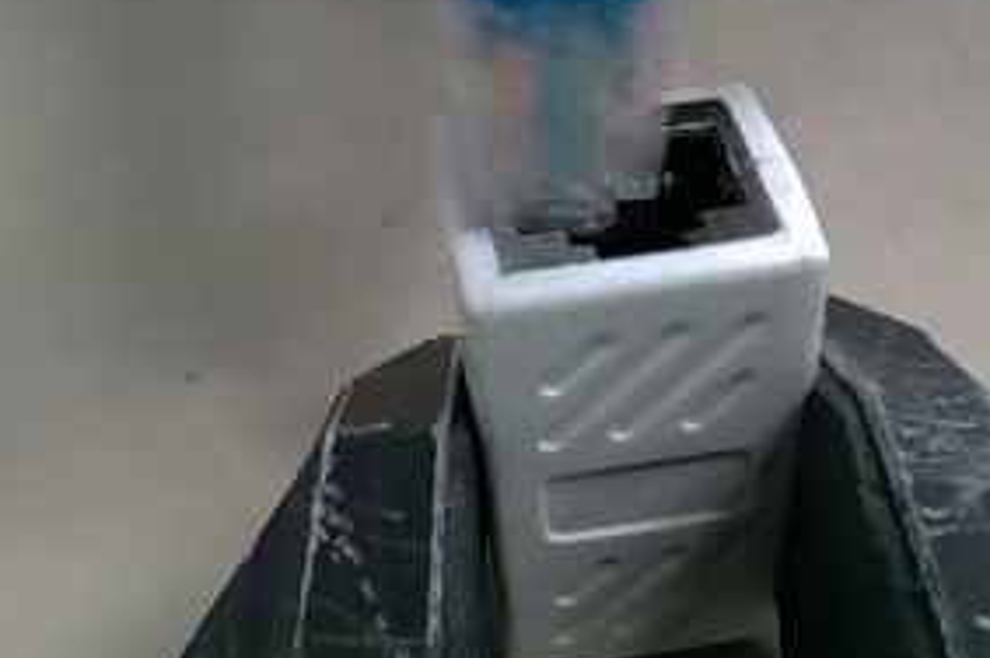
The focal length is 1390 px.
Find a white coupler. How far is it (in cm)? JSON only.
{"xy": [641, 446], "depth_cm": 8.1}
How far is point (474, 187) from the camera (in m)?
0.08
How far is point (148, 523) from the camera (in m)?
0.10
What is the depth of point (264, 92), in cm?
13.1
